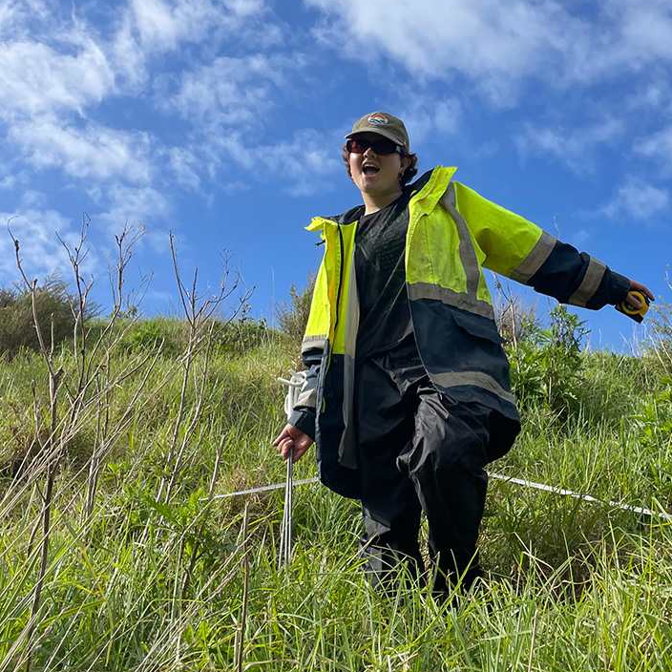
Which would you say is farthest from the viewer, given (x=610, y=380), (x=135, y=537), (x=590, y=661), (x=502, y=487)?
(x=610, y=380)

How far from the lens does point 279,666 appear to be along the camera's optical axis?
89.8 inches

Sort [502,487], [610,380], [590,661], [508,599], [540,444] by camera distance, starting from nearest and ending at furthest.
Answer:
[590,661] < [508,599] < [502,487] < [540,444] < [610,380]

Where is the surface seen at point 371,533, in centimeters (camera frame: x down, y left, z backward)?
(102, -19, -379)

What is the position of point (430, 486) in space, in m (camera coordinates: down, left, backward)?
(0.67, -0.42, -3.24)

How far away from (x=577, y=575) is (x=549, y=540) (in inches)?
9.0

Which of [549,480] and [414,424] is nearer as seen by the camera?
[414,424]

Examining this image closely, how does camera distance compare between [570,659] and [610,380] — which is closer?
[570,659]

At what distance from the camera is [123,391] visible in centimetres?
714

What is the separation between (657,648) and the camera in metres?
2.06

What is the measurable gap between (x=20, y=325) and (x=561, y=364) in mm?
7862

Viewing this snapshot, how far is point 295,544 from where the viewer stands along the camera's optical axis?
11.8 feet

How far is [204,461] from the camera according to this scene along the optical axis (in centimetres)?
503

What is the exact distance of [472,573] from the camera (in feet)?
11.6

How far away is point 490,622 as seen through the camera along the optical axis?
2.61 m

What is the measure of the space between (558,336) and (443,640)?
16.1ft

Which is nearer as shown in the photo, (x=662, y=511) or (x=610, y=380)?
(x=662, y=511)

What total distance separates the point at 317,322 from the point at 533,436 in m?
2.39

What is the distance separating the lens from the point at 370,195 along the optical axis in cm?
406

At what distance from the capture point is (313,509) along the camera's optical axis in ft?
14.4

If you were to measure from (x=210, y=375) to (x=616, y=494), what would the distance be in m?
4.52

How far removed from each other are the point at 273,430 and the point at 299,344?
3.55 meters

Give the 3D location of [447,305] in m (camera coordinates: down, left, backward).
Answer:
(-0.14, -0.53, -3.52)
